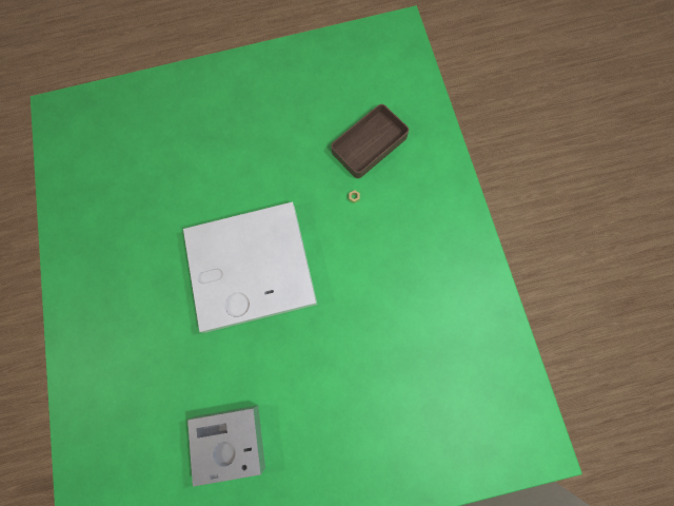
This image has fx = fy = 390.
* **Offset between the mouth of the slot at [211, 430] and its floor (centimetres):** 2.9
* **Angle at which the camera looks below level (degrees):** 77
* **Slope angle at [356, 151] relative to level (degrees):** 0
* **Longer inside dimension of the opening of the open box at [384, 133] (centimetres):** 12.9
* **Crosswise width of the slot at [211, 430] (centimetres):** 1.5
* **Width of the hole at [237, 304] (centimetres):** 4.2
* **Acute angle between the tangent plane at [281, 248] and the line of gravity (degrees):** 90
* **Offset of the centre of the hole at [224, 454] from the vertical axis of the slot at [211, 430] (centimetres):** 4.0
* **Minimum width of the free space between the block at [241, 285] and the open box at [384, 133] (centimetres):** 12.3
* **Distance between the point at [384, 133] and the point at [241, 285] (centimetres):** 39.4
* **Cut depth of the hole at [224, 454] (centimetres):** 1.2
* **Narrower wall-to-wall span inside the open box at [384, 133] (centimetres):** 7.5
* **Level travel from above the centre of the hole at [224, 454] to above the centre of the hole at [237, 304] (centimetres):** 23.1
